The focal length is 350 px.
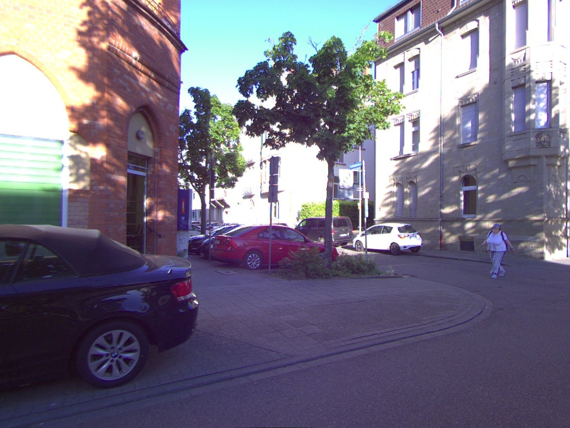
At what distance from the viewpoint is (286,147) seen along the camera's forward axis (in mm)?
32739

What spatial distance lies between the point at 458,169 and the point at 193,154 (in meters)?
14.7

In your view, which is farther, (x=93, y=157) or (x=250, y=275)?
(x=250, y=275)

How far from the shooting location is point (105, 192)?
6.61m

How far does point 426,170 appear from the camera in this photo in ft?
64.8

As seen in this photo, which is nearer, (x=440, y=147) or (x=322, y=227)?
(x=322, y=227)

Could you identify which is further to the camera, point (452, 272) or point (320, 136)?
point (452, 272)

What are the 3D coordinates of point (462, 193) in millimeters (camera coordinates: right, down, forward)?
(9451, -1036, 18849)

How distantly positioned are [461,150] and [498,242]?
8.68m

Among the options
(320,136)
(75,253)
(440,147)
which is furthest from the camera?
(440,147)

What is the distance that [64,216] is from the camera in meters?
6.21

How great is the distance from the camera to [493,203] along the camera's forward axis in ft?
55.0

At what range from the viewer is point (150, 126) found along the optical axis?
8.09 meters

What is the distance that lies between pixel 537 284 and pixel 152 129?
10.0 meters

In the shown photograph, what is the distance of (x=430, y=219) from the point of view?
19499 millimetres

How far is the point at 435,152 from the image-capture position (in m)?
19.3

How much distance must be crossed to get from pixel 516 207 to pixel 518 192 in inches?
25.3

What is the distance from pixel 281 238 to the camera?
11.6 meters

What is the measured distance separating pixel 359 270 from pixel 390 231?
24.5 ft

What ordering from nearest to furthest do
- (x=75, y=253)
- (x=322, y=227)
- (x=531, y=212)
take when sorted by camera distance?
1. (x=75, y=253)
2. (x=322, y=227)
3. (x=531, y=212)

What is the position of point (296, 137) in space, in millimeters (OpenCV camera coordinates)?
(324, -2131, 10271)

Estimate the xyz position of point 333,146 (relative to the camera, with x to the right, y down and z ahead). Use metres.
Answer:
(1.54, -2.06, 11.17)

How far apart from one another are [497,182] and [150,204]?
15.7 meters
